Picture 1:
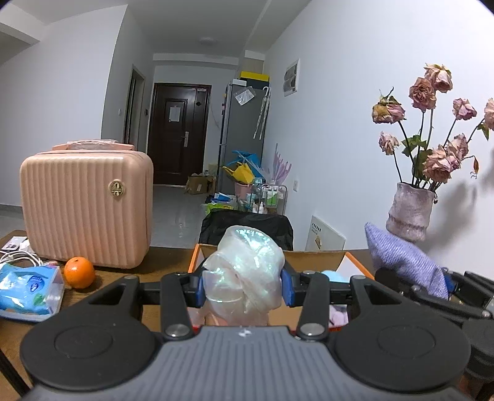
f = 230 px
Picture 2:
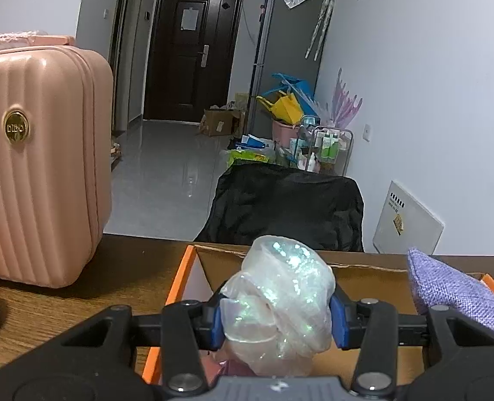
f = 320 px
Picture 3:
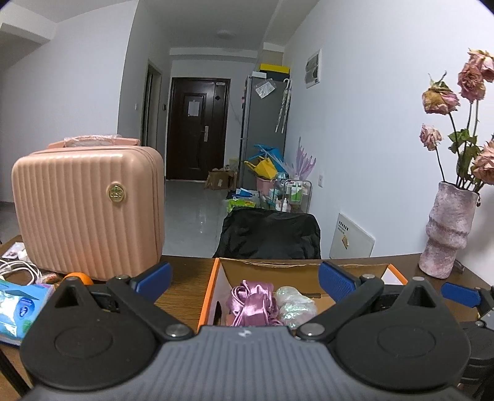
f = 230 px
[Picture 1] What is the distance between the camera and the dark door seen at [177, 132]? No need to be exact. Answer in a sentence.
Along the camera's viewing axis, the dark door seen at [177, 132] is 439 cm out.

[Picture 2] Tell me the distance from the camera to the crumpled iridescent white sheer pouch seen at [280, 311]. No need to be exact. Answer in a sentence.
In camera coordinates, the crumpled iridescent white sheer pouch seen at [280, 311] has a depth of 11 cm.

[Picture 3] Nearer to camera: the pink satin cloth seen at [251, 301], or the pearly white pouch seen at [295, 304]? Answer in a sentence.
Of the pink satin cloth seen at [251, 301] and the pearly white pouch seen at [295, 304], the lower depth value goes to the pink satin cloth.

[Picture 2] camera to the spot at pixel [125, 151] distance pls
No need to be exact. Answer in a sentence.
In camera coordinates, the spot at pixel [125, 151] has a depth of 312 cm.

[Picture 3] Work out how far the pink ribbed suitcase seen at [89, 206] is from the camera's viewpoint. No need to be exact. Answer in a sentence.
The pink ribbed suitcase seen at [89, 206] sits 30 cm from the camera.

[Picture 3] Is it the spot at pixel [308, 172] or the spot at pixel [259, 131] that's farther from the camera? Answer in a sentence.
As for the spot at pixel [308, 172] and the spot at pixel [259, 131], the farther away is the spot at pixel [259, 131].

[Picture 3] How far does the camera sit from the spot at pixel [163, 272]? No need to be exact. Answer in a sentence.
The spot at pixel [163, 272] is at a depth of 12 cm.

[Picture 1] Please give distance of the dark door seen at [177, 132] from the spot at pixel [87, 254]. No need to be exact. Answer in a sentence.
The distance of the dark door seen at [177, 132] from the spot at pixel [87, 254] is about 444 cm.

